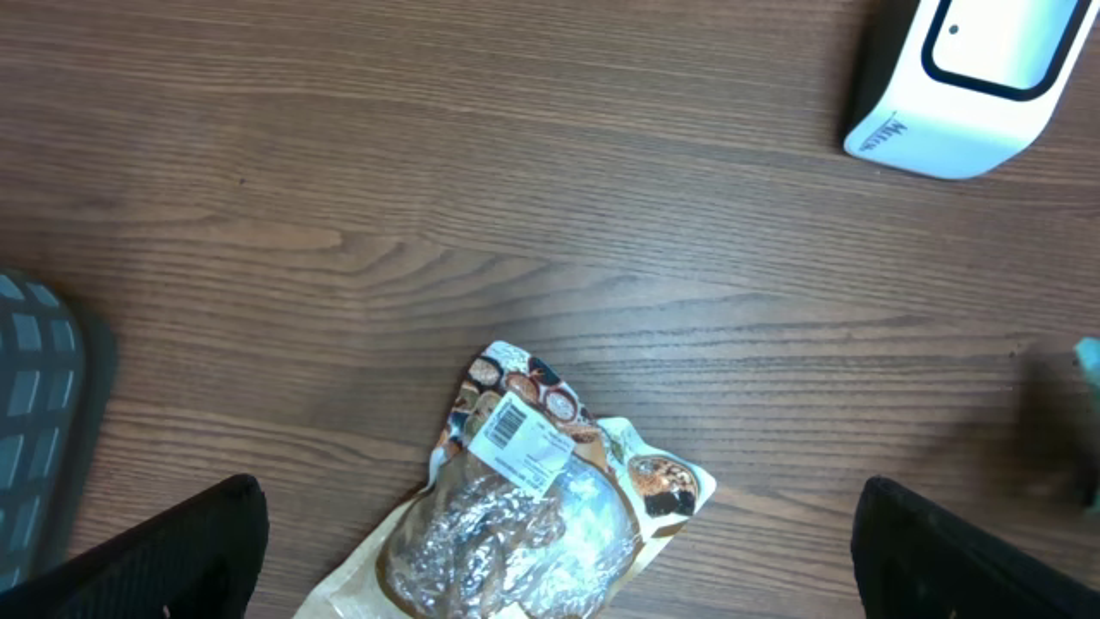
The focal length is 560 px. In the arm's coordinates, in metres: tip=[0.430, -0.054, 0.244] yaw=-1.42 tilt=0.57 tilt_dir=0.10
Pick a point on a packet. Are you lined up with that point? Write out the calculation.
Packet: at (552, 506)
Spot straight below the gripper: (538, 414)
Error right in the picture ≈ 0.009 m
Error up in the picture ≈ -0.050 m
Picture right, in the arm's axes = (cos(yaw), sin(yaw)) = (cos(-1.42), sin(-1.42)) = (0.150, -0.989)
Picture up, in the arm's axes = (-sin(yaw), cos(yaw)) = (0.989, 0.150)
Move = error right × picture right + error up × picture up = 0.009 × (0.150, -0.989) + (-0.050) × (0.989, 0.150) = (-0.048, -0.016) m
Goal = tip + move = (0.430, -0.054) + (-0.048, -0.016) = (0.382, -0.070) m
Length of the move = √((-0.048)² + (-0.016)²) = 0.051 m
Lined up (within 0.02 m)? 0.051 ≥ 0.02, so no
